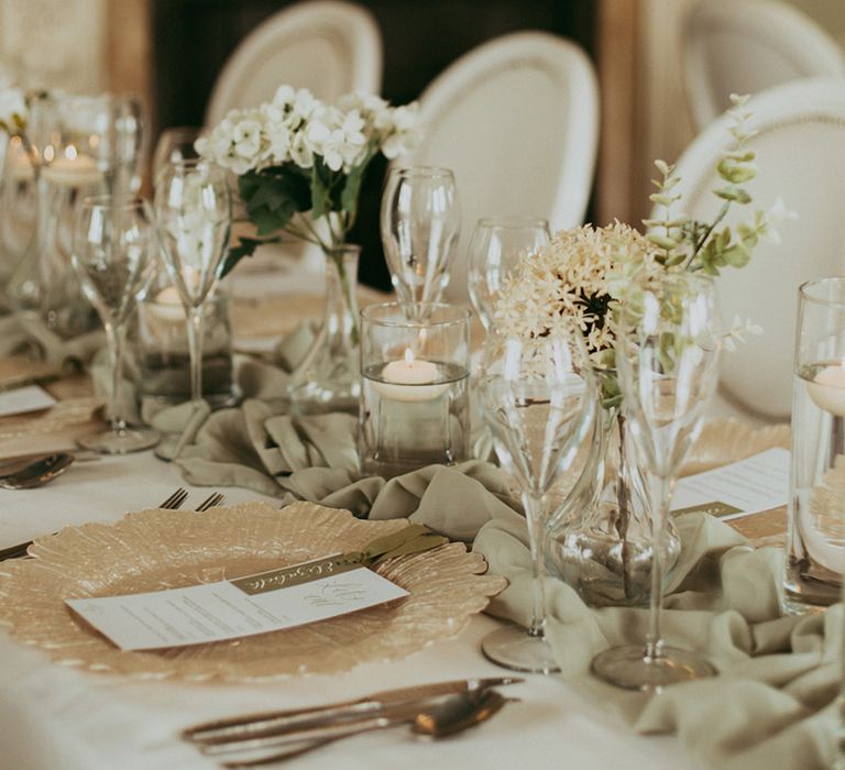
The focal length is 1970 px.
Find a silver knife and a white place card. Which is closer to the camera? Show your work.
Silver knife: at (333, 710), depth ≈ 111.0 cm
White place card: at (233, 606), depth ≈ 124.8 cm
Comparison: 111.0 < 124.8
Answer: silver knife
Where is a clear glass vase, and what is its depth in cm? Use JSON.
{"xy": [607, 524], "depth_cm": 127.1}
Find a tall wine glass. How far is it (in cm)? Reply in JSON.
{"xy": [665, 438], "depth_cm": 113.4}
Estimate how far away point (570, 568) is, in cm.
127.4
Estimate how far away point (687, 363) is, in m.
1.12
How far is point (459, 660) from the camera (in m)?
1.20
